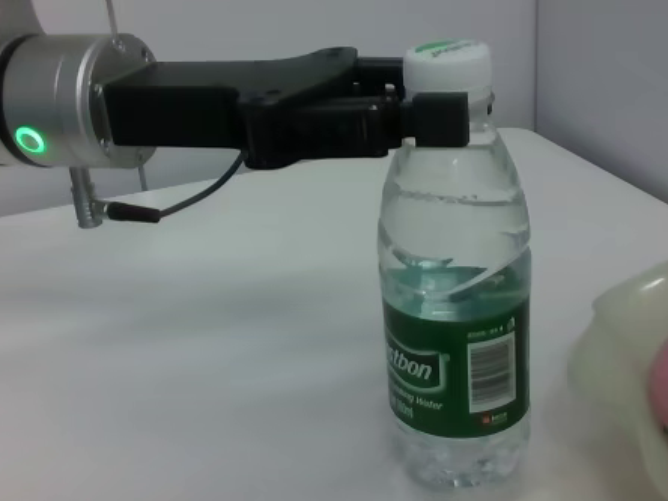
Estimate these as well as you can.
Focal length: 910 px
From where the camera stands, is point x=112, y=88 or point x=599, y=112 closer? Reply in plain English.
That would be point x=112, y=88.
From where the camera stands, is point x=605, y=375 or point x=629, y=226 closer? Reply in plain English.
That would be point x=605, y=375.
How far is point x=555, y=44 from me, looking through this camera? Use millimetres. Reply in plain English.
Close to 779mm.
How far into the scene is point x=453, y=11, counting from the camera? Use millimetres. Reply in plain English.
Around 786mm.
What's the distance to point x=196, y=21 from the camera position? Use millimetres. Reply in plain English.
That's 728mm.
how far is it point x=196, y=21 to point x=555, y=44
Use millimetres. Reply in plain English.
Best guess: 305mm.
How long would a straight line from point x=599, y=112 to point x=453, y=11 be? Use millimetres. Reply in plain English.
156mm
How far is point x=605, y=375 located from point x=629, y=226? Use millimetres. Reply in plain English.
My estimate is 250mm.
